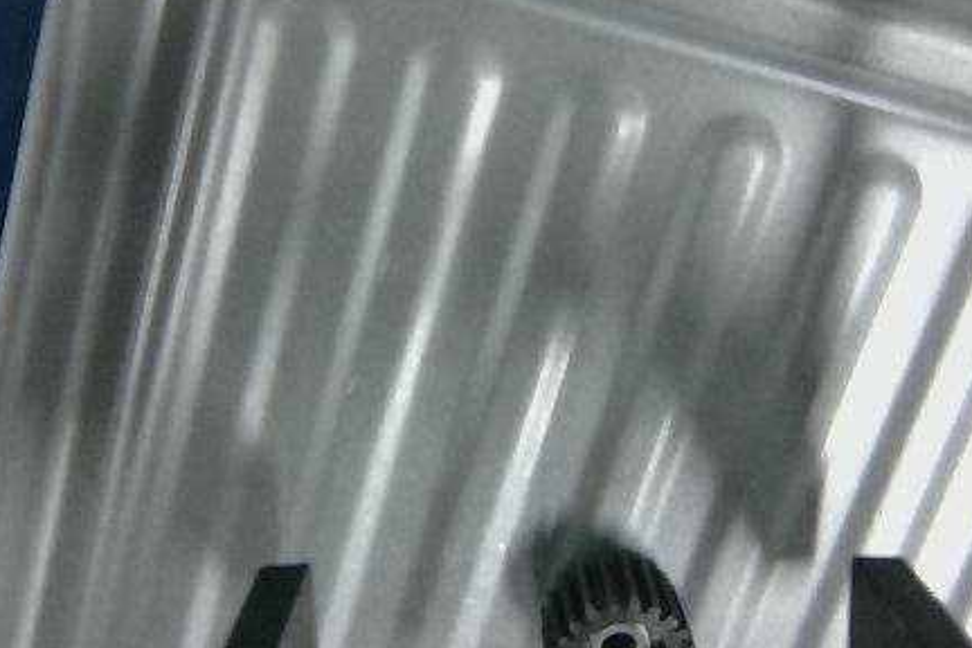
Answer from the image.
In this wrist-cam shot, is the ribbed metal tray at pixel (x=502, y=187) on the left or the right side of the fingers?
The ribbed metal tray at pixel (x=502, y=187) lies to the gripper's left.
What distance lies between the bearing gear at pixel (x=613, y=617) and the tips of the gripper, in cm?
Measured at the fingertips, my distance to the bearing gear at pixel (x=613, y=617) is 1.5 centimetres.
